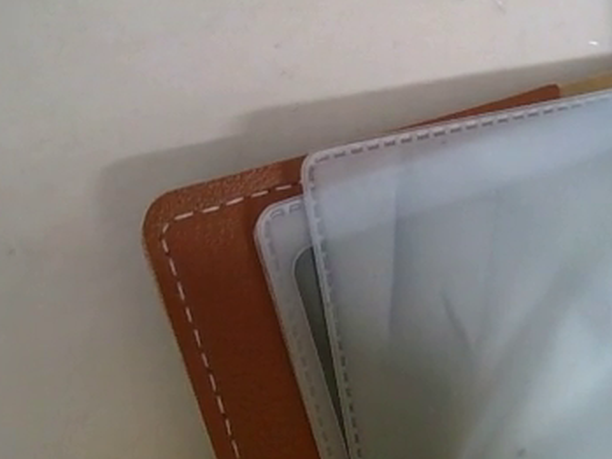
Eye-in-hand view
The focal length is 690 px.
Can you tell how far pixel (216, 4) is from the camera, in inches? Roughly 3.6 in from the viewpoint.
Camera distance of pixel (544, 279), in inches? About 3.5 in from the camera.
What is the distance between the camera and pixel (13, 165), in inches? 3.5 in.
Let me know the depth of pixel (227, 295). Measure in inches. 3.3 in, roughly.
For this image, determine the depth of pixel (281, 116). Measure in inches. Its depth is about 3.6 in.
